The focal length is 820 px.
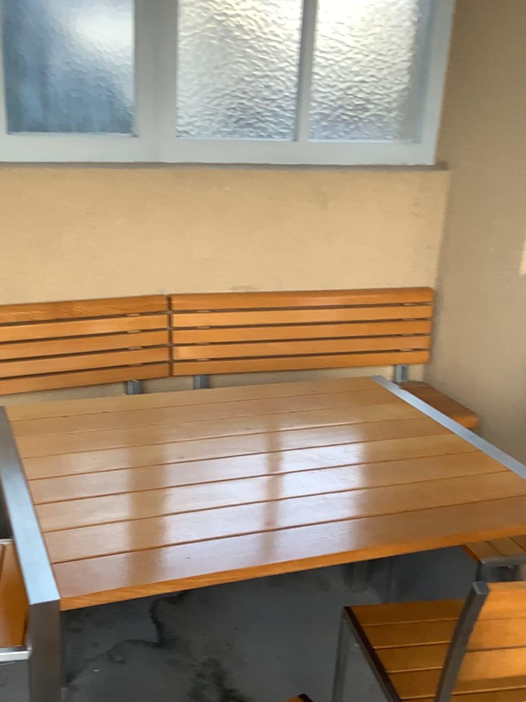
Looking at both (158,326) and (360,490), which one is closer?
(360,490)

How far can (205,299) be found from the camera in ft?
10.0

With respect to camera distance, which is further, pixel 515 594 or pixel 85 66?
pixel 85 66

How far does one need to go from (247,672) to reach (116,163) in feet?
5.61

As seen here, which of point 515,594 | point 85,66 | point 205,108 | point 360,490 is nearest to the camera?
point 515,594

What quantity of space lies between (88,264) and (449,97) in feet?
4.94

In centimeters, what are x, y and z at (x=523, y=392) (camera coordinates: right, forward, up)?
(86, 278, -14)

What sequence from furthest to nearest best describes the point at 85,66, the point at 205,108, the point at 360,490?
the point at 205,108 > the point at 85,66 > the point at 360,490

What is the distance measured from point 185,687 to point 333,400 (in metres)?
0.88

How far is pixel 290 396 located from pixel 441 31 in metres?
1.76

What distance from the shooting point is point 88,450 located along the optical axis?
190 cm

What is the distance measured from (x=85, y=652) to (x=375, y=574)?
988 millimetres

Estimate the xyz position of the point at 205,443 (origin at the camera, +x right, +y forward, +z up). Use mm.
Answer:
(-141, 1990, -224)

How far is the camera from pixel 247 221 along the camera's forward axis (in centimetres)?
307

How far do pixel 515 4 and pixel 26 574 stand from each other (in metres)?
2.37

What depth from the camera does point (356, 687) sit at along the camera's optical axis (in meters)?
2.24

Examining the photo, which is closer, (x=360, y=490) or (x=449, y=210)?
(x=360, y=490)

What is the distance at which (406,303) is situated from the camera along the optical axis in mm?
3316

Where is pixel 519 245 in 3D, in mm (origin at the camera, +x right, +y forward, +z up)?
(850, 2789, 351)

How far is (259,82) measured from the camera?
10.3ft

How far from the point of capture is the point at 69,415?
6.90 feet

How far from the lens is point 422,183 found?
10.7 feet

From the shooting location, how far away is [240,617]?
8.27 feet
